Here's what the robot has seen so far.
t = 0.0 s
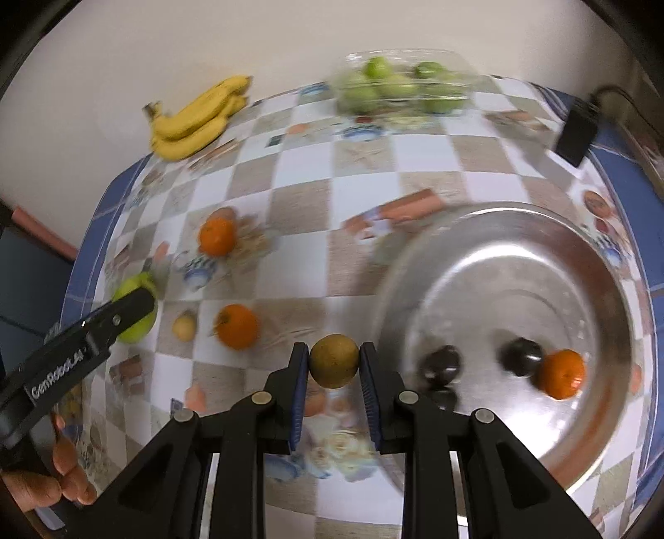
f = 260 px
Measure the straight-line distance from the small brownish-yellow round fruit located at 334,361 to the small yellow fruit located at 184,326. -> Just about 16.9 cm.
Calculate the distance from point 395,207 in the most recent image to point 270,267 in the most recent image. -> The distance is about 12.2 cm.
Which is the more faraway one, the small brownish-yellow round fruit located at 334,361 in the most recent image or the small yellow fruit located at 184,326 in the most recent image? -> I'd go with the small yellow fruit.
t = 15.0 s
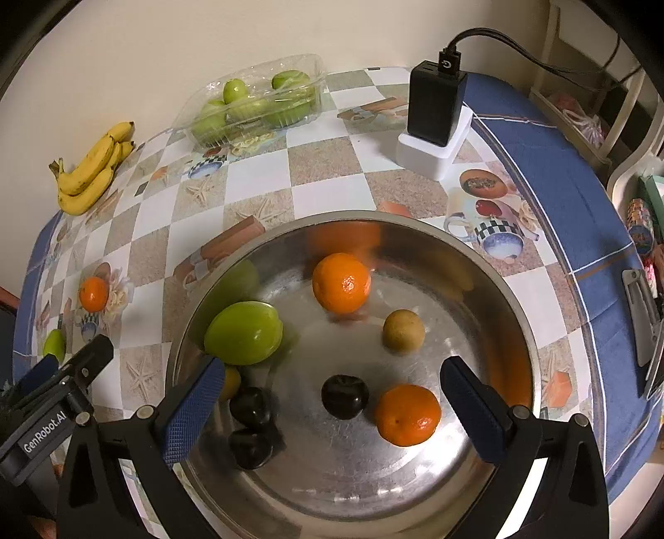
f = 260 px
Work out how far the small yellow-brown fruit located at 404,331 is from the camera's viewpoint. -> It's about 13.8 cm away.
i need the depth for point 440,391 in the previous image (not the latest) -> It's about 13.7 cm away.
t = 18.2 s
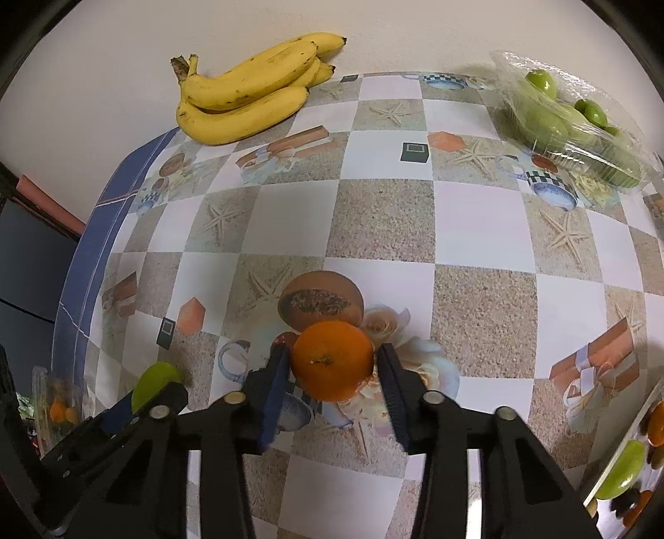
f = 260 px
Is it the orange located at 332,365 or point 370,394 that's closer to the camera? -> The orange located at 332,365, I think.
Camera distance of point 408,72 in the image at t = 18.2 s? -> Roughly 21.2 cm from the viewpoint.
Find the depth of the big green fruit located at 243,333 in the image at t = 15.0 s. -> I'd say 14.0 cm.
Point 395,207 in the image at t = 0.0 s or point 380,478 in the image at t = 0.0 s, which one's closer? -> Point 380,478 in the image at t = 0.0 s sits closer.
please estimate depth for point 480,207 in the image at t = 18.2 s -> Roughly 13.7 cm from the viewpoint.
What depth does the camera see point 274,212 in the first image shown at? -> Somewhere near 24.3 cm.
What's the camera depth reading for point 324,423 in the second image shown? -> The camera is 14.4 cm from point 324,423 in the second image shown.
